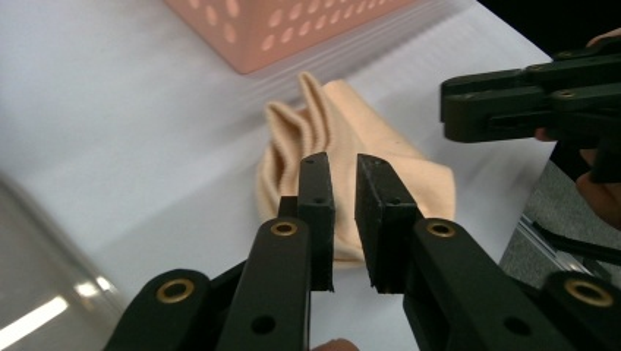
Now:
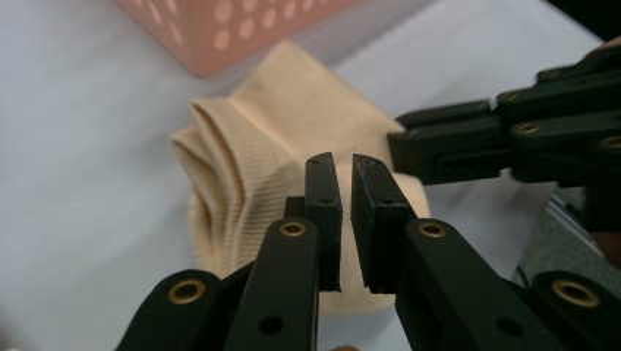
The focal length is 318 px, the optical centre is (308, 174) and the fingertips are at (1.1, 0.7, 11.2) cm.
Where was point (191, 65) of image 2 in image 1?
[237, 62]
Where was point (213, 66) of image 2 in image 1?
[256, 65]
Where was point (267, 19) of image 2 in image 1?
[303, 28]
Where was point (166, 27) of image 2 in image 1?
[219, 27]
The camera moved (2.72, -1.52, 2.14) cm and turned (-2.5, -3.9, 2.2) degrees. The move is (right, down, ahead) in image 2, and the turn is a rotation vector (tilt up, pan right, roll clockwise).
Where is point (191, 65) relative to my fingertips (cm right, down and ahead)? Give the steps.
In image 1: (237, 62)
Lens distortion: small
Corrected for the turn = (237, 62) rotated by (2.5, 3.9, -2.2) degrees = (254, 50)
Parallax in x = 254 - 191 = 63 px
Pixels from centre = 254 - 308 = -54 px
Depth = (focal length * move right - pixels from centre * move ahead) / parallax = (318 * 2.72 - (-54) * 2.14) / 63 = (864.96 - (-115.56)) / 63 = 980.52 / 63 = 15.6 cm
Right of the camera = (x - centre x) * depth / focal length = (191 - 308) * 15.6 / 318 = -5.7 cm
Down from the camera = (y - centre y) * depth / focal length = (65 - 174) * 15.6 / 318 = -5.3 cm
From the fingertips = (right, down, depth) - fingertips = (-5.7, -5.3, 15.6) - (1.1, 0.7, 11.2) = (-6.8, -6.0, 4.4) cm
Would the fingertips close on that exact spot? no
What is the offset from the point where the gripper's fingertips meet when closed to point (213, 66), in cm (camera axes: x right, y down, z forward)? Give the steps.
In image 1: (256, 65)
Lens distortion: small
Corrected for the turn = (256, 65) rotated by (2.5, 3.9, -2.2) degrees = (273, 52)
Parallax in x = 273 - 213 = 60 px
Pixels from centre = 273 - 308 = -35 px
Depth = (focal length * move right - pixels from centre * move ahead) / parallax = (318 * 2.72 - (-35) * 2.14) / 60 = (864.96 - (-74.9)) / 60 = 939.86 / 60 = 15.7 cm
Right of the camera = (x - centre x) * depth / focal length = (213 - 308) * 15.7 / 318 = -4.7 cm
Down from the camera = (y - centre y) * depth / focal length = (66 - 174) * 15.7 / 318 = -5.3 cm
From the fingertips = (right, down, depth) - fingertips = (-4.7, -5.3, 15.7) - (1.1, 0.7, 11.2) = (-5.8, -6.0, 4.5) cm
Would the fingertips close on that exact spot? no
